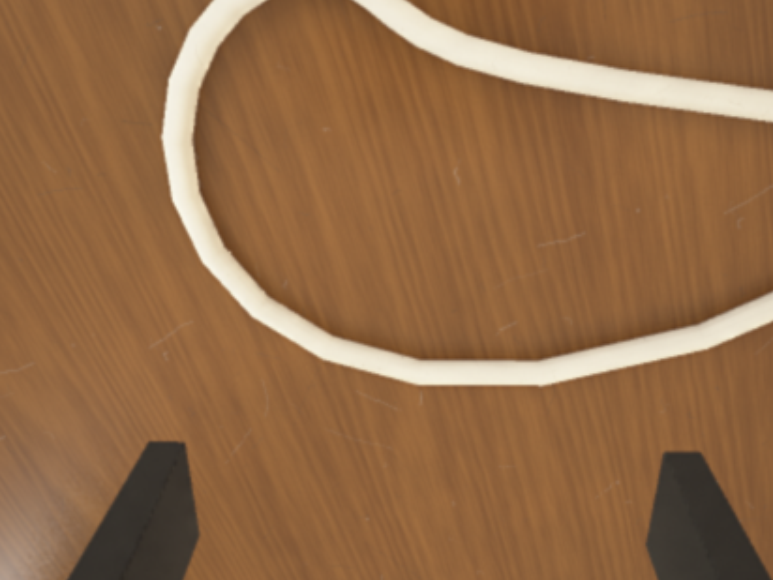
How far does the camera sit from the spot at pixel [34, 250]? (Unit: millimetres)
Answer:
200 mm.
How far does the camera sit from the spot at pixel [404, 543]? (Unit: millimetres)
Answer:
248 mm.
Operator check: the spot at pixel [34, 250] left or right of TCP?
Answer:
Left.
